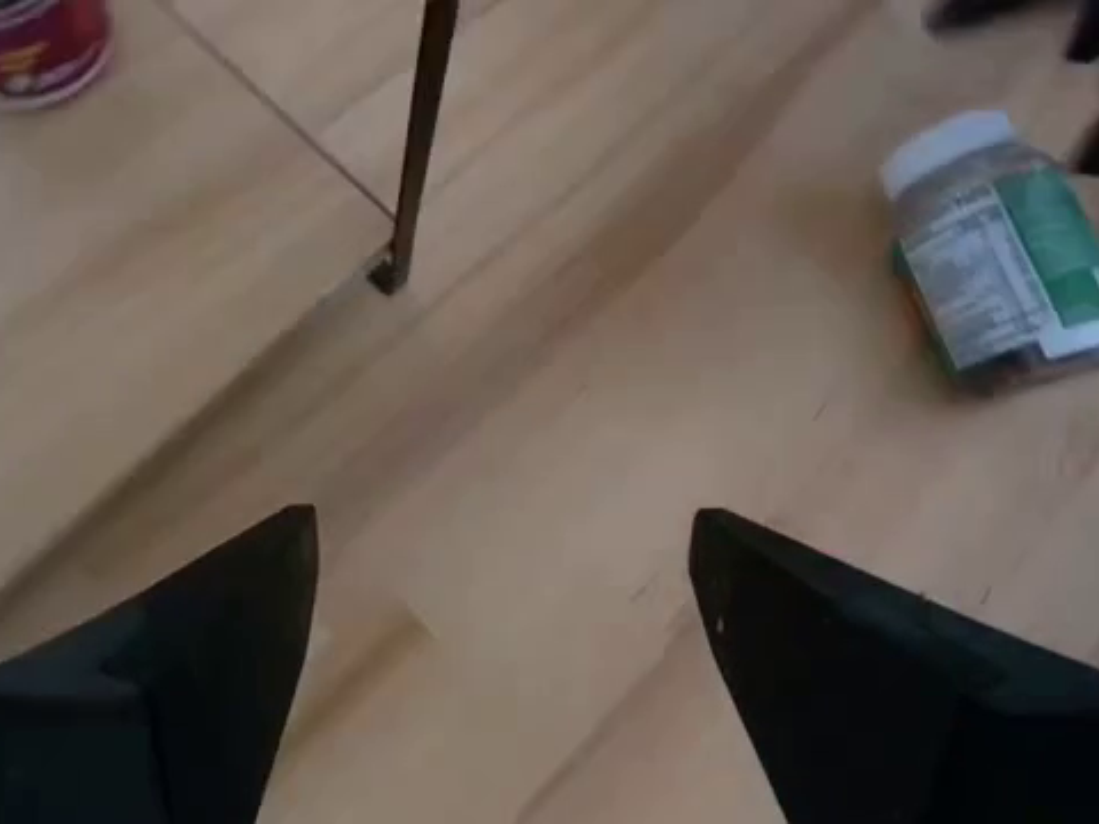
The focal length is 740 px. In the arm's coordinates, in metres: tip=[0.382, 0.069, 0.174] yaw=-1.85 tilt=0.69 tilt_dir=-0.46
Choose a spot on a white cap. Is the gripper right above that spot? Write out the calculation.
White cap: at (976, 129)
Going straight down, the gripper lands at: (407, 625)
Gap right in the image ≈ 0.225 m
Gap up in the image ≈ 0.192 m
Image right, in the arm's axes = (cos(yaw), sin(yaw)) = (cos(-1.85), sin(-1.85)) = (-0.276, -0.961)
Image up, in the arm's axes = (-sin(yaw), cos(yaw)) = (0.961, -0.276)
Move = gap right × image right + gap up × image up = 0.225 × (-0.276, -0.961) + 0.192 × (0.961, -0.276) = (0.122, -0.269) m
Target = tip + move = (0.382, 0.069) + (0.122, -0.269) = (0.504, -0.200) m
Distance to move = √(0.122² + (-0.269)²) = 0.295 m
Lined up (within 0.02 m)? 0.295 ≥ 0.02, so no
